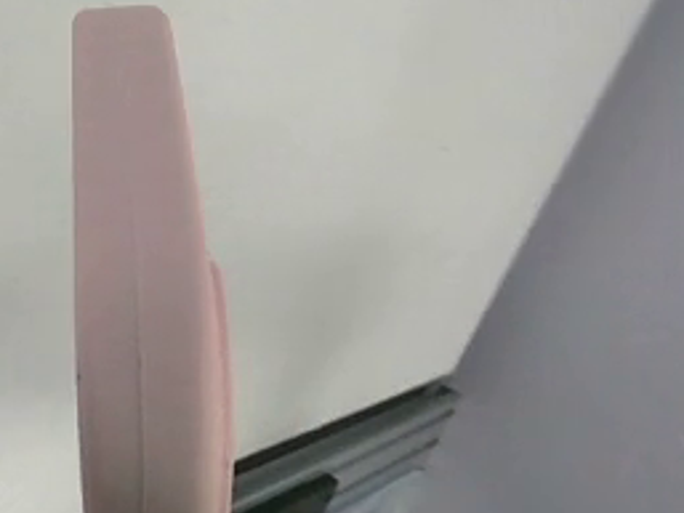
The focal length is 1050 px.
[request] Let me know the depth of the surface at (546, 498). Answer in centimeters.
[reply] Roughly 85.2 cm from the viewpoint.
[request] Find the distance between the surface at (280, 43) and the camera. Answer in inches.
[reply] Roughly 15.4 in from the viewpoint.
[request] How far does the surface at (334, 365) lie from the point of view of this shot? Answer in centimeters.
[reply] 60.8 cm, roughly.
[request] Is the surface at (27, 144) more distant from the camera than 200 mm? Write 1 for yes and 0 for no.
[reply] 1
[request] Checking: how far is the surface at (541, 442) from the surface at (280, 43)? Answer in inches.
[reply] About 21.3 in apart.
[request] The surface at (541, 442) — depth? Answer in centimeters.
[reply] Close to 85.0 cm.
